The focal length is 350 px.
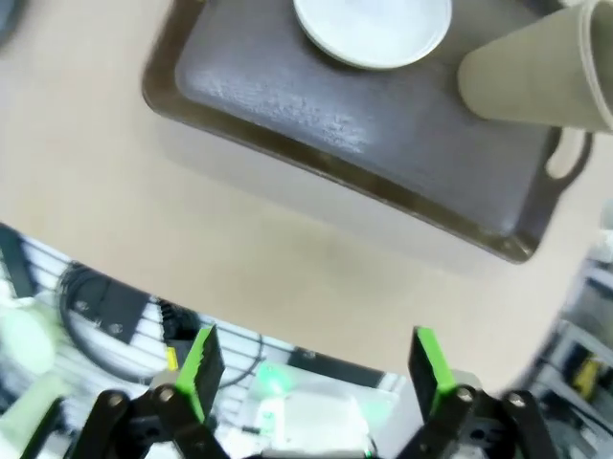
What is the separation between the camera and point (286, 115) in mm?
260

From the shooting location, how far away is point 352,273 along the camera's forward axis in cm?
31.3

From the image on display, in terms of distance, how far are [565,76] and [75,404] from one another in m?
0.781

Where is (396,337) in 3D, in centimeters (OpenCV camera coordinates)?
(8.6, 10.2, 33.7)

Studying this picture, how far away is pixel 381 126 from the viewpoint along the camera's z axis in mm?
273

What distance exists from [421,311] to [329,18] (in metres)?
0.275

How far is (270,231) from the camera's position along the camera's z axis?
295 millimetres

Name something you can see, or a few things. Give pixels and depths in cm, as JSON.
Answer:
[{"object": "bowl", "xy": [374, 29], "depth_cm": 20.5}, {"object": "tan tumbler", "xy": [537, 80], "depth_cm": 15.5}]

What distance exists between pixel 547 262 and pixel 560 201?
2.84 inches

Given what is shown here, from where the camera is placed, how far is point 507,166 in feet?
0.971

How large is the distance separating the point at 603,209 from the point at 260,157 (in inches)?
16.44

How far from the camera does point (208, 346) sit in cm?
12.3

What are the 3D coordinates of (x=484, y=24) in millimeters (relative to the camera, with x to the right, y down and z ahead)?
(163, -201, 256)

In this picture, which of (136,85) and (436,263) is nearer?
(136,85)

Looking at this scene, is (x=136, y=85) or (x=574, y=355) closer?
(x=136, y=85)

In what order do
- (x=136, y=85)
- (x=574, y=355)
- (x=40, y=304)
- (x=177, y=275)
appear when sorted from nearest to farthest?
(x=136, y=85), (x=177, y=275), (x=40, y=304), (x=574, y=355)

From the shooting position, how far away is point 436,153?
28.5 cm

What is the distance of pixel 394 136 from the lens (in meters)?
0.277
